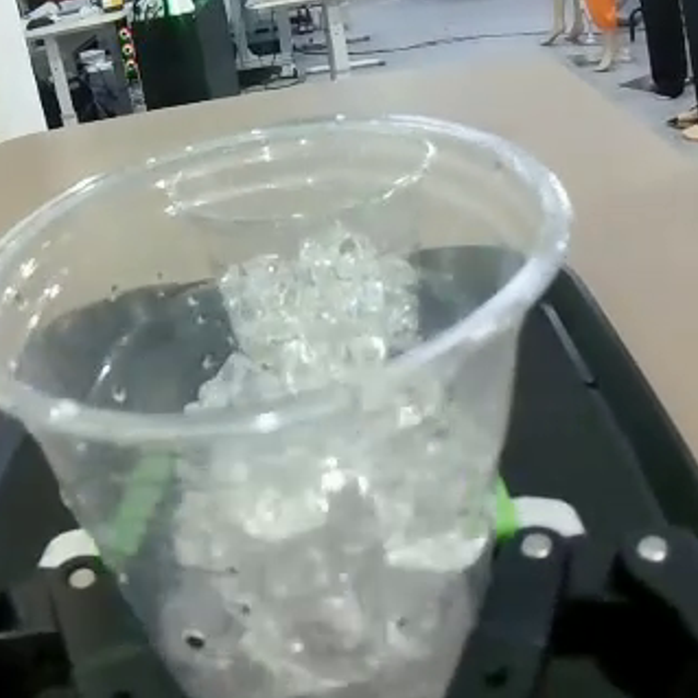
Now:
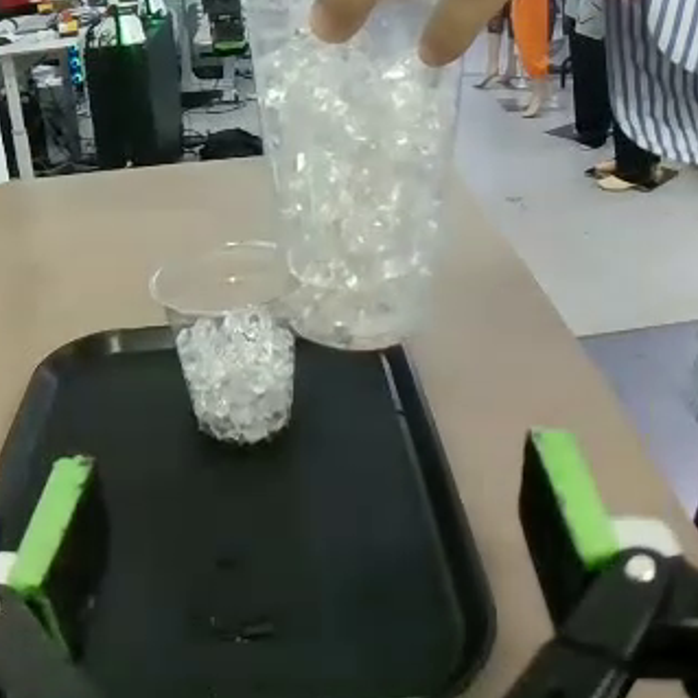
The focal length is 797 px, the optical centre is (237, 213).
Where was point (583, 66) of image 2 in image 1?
[654, 14]
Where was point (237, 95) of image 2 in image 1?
[296, 70]
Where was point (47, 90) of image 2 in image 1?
[97, 74]
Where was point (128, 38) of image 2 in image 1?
[175, 8]
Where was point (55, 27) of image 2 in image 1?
[99, 3]
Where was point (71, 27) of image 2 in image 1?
[115, 1]
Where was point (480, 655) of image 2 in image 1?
out of view
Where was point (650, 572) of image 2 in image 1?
on the gripper
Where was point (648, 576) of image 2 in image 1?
on the gripper
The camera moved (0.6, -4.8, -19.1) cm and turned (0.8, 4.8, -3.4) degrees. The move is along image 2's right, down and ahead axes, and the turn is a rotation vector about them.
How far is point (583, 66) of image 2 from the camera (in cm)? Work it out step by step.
In image 1: (654, 14)
Lens distortion: too large to triangulate
Depth ~ 357.7 cm
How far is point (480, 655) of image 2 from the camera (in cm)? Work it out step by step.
In image 1: out of view, so can't triangulate
Depth ~ 28.9 cm
